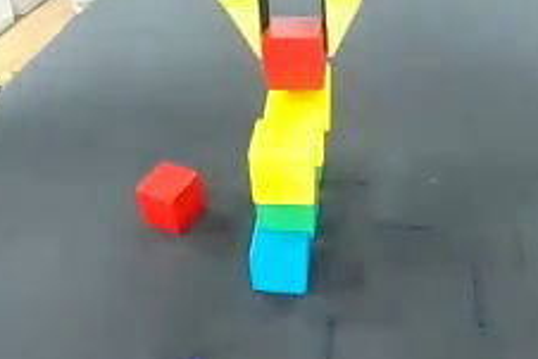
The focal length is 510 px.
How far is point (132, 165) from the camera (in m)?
0.368
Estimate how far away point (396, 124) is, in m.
0.384
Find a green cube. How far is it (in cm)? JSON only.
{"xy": [296, 219], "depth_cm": 26.0}
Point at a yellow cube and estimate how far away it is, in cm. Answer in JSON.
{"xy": [286, 153], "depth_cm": 22.6}
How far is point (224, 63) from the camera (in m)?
0.468
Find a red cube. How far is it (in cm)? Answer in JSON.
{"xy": [170, 196], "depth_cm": 29.8}
